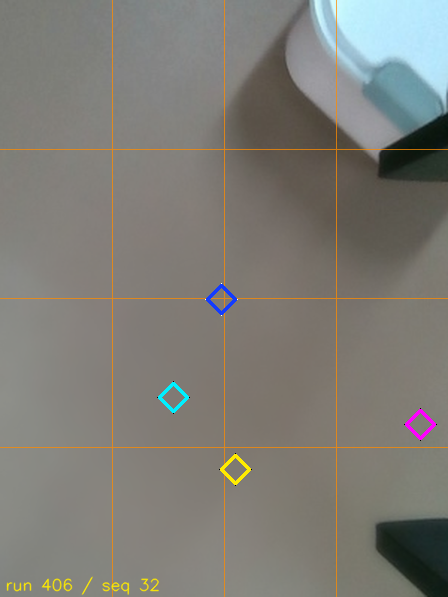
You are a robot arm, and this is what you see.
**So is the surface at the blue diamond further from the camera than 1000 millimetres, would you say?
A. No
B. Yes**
A. No

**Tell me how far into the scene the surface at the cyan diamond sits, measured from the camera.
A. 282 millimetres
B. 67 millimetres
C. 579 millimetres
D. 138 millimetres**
C. 579 millimetres

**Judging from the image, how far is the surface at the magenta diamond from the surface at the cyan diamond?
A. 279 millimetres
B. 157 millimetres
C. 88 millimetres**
A. 279 millimetres

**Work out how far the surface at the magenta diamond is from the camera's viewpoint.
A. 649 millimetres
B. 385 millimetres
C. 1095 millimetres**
A. 649 millimetres

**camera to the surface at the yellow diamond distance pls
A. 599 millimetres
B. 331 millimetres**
A. 599 millimetres

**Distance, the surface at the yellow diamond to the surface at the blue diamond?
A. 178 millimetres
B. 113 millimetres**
A. 178 millimetres

